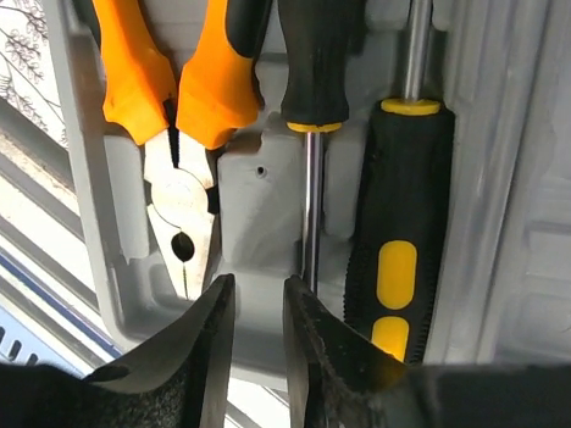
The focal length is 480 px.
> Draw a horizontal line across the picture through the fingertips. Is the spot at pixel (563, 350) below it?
Yes.
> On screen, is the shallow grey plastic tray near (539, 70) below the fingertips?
No.
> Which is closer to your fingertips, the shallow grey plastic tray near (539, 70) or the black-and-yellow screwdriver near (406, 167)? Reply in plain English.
It's the black-and-yellow screwdriver.
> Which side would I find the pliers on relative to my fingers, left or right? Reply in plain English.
Left, no doubt.
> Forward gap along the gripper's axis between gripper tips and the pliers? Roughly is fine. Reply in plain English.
Still 26 millimeters.
